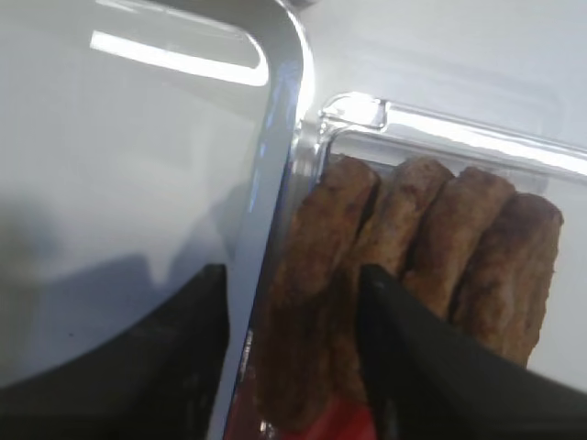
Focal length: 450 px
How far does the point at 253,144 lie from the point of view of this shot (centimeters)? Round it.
Approximately 18 centimeters.
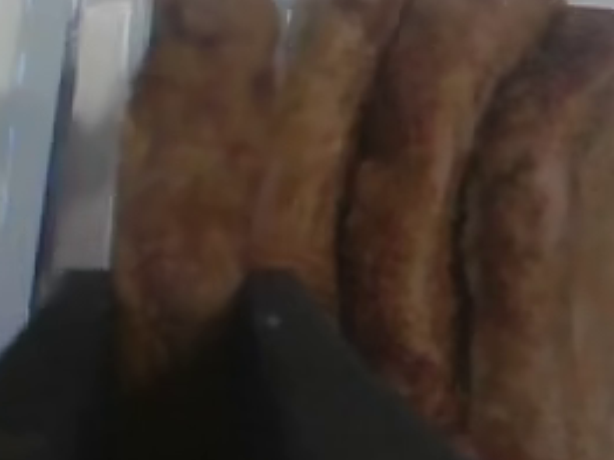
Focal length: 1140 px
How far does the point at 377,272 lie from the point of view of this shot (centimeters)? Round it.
Approximately 19 centimeters.
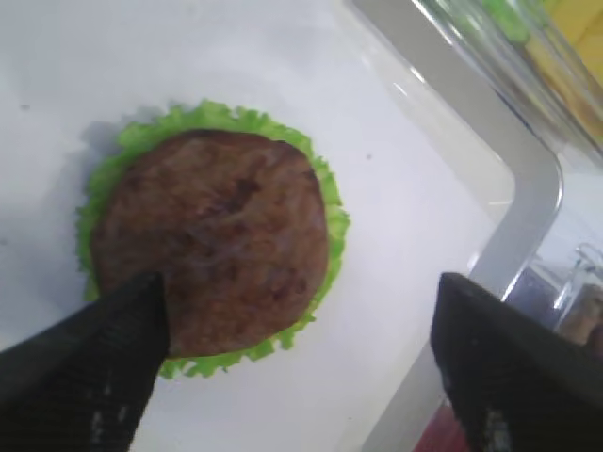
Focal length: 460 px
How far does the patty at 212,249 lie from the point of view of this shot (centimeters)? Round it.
Approximately 16 centimeters.
